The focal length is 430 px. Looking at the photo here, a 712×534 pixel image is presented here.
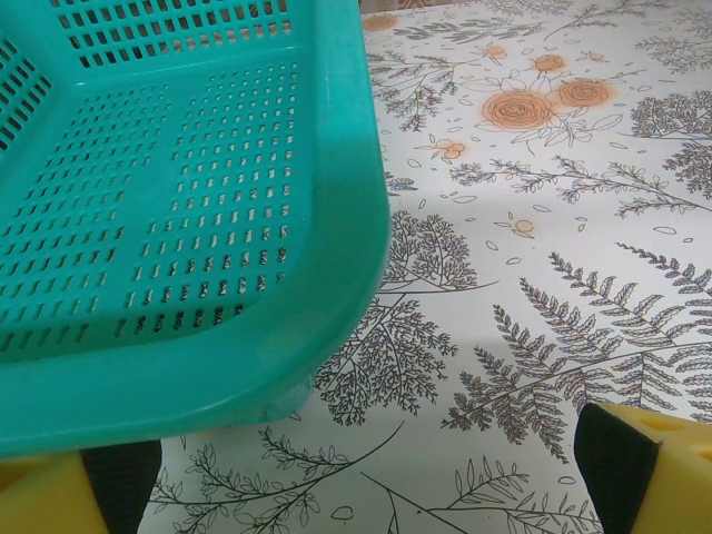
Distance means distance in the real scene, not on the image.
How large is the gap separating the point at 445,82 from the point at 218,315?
0.20 meters

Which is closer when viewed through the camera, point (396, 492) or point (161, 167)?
point (396, 492)

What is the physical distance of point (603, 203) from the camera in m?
0.20

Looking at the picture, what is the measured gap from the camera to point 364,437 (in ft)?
0.50

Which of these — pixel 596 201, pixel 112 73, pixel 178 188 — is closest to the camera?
pixel 596 201

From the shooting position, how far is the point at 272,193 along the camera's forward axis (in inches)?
9.25

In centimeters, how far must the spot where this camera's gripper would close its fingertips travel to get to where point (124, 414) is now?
4.8

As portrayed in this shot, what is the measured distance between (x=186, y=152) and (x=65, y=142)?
0.09m

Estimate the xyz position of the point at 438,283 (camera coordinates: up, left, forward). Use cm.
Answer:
(-0.7, -3.4, 18.7)

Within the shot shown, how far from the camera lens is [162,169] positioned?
0.25m

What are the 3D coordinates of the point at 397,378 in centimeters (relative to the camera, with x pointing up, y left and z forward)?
(-4.2, -1.4, 16.3)

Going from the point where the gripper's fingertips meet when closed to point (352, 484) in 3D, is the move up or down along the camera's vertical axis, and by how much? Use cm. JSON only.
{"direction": "down", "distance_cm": 3.8}

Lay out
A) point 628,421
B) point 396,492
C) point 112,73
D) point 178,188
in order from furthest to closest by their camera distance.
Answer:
1. point 112,73
2. point 178,188
3. point 396,492
4. point 628,421

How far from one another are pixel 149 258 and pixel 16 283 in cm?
6.8

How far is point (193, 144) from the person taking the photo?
266 millimetres

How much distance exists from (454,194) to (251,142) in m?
0.13

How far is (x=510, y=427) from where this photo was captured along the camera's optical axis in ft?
0.48

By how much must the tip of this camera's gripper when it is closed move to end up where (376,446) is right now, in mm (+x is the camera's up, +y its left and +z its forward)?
(-28, -4, 56)

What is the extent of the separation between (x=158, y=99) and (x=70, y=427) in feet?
0.95

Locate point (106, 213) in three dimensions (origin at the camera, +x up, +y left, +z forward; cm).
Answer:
(3.0, 14.0, 23.7)

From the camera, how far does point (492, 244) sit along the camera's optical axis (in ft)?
0.64

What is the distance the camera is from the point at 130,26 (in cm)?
29.9

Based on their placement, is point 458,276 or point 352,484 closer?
point 352,484

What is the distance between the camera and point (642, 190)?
0.20 metres

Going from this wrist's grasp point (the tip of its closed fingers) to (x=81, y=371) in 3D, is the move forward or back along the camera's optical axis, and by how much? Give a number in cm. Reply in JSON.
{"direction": "back", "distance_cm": 1.8}

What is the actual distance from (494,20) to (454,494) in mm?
326

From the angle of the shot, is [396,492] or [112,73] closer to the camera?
[396,492]
